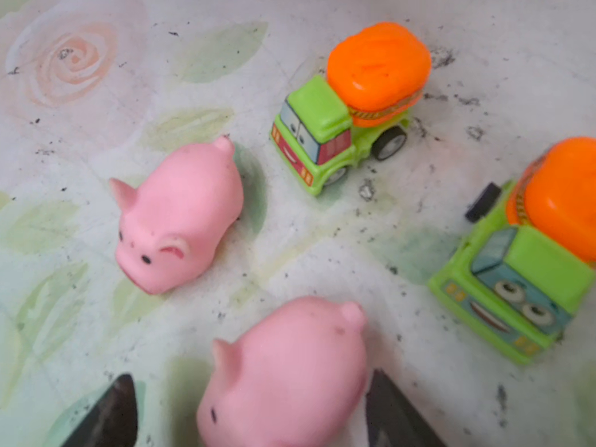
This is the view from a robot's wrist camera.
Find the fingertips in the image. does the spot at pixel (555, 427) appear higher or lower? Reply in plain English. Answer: The spot at pixel (555, 427) is lower in the image.
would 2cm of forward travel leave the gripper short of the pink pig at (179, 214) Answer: Yes
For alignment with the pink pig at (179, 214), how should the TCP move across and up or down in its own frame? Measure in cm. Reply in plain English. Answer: Needs 1.9cm left and 2.8cm up to point at the pink pig at (179, 214).
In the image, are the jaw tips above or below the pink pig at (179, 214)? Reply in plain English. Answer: In the image, the jaw tips are below the pink pig at (179, 214).
